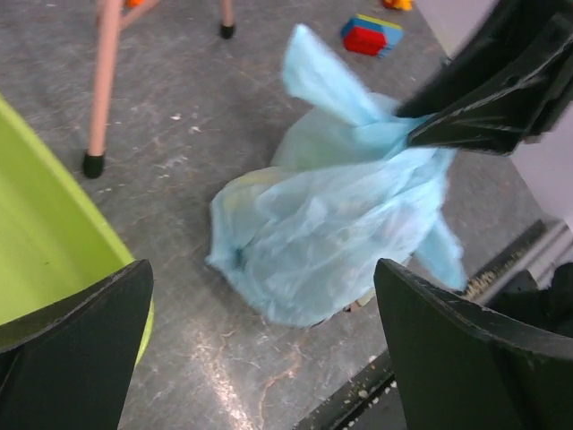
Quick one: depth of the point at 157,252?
0.375 m.

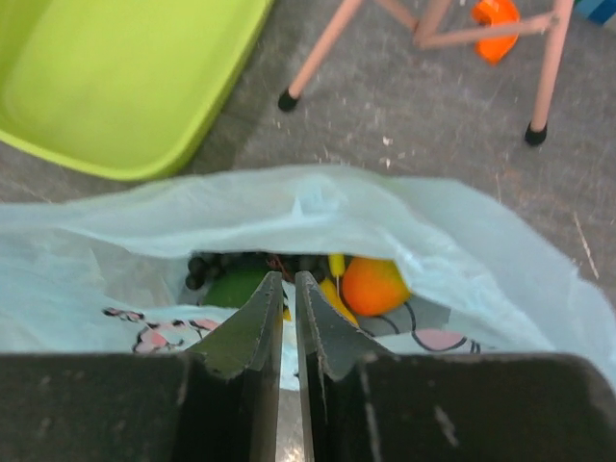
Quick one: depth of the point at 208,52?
0.465 m.

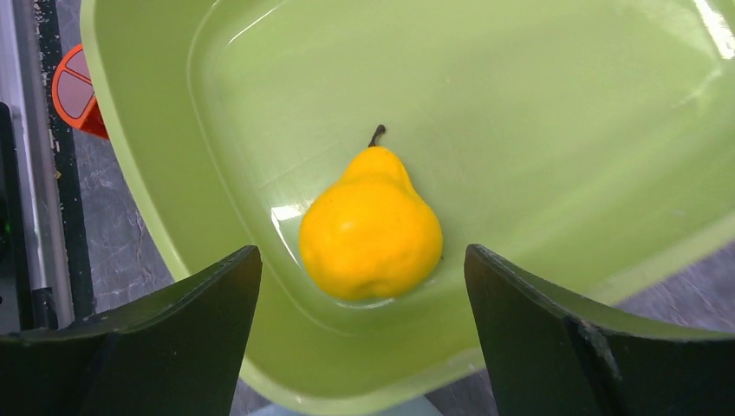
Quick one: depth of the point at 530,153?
0.233 m.

